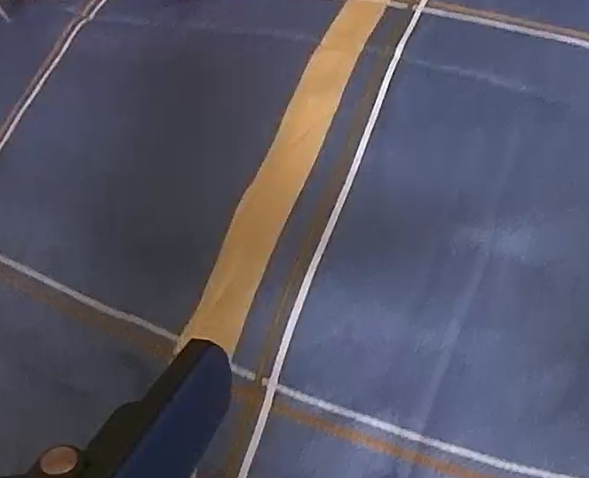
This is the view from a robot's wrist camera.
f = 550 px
Q1. Depth estimate for the surface at (161, 423), please.
A. 4.2 centimeters B. 18.6 centimeters C. 38.9 centimeters D. 8.9 centimeters
A1. D

Q2. Give me the range from the camera to the surface at (288, 466).
A. 37.4 centimeters B. 20.1 centimeters C. 69.7 centimeters D. 10.8 centimeters
A2. B

Q3. If I'm looking through this camera, how far away is the surface at (327, 417)?
A. 20.6 centimeters B. 12.7 centimeters
A3. A

Q4. Measure how far the surface at (327, 417) and the surface at (141, 199) are from each other.
A. 14.0 centimeters B. 9.7 centimeters
A4. A

